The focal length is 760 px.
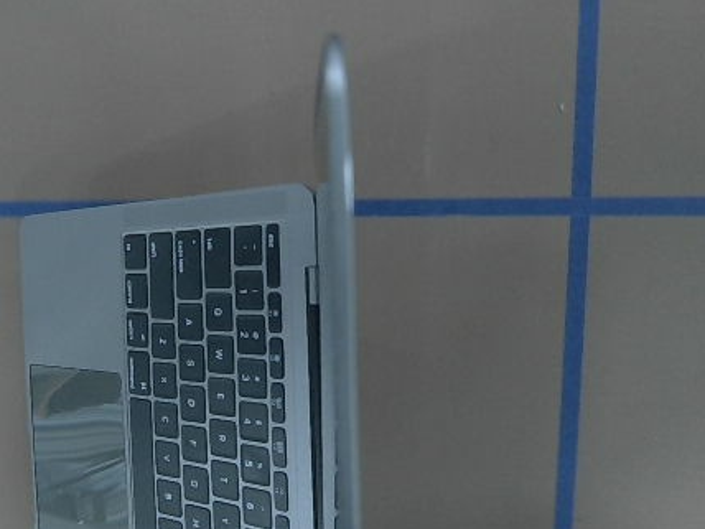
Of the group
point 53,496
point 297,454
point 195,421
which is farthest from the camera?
point 53,496

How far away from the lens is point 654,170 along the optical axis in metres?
0.42

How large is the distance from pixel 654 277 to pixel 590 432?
0.09 meters

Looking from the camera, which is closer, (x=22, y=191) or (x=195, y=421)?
(x=195, y=421)

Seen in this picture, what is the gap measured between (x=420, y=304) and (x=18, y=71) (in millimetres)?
280

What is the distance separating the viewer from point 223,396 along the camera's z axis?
12.86 inches

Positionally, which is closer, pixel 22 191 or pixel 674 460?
pixel 674 460

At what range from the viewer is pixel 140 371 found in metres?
0.36

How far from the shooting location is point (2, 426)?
476mm

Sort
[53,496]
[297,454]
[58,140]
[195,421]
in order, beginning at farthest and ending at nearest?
[58,140], [53,496], [195,421], [297,454]

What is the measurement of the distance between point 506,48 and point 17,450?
384 millimetres

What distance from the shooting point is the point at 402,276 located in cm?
43.8

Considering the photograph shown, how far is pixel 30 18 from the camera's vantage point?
1.494 ft

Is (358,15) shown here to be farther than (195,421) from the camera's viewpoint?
Yes

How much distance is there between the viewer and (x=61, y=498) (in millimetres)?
397

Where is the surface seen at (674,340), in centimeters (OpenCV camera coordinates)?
(17.2, 4.1, 42.3)

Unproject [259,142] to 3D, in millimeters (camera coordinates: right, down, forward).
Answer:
(-54, -70, 443)

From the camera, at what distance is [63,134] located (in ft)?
1.50

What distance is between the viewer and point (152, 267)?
35.8 centimetres

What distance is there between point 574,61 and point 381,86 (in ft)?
0.33

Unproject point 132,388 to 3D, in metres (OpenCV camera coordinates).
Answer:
(-0.107, 0.060, 0.364)

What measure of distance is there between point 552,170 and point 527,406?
0.427 feet

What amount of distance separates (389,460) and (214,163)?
202 millimetres
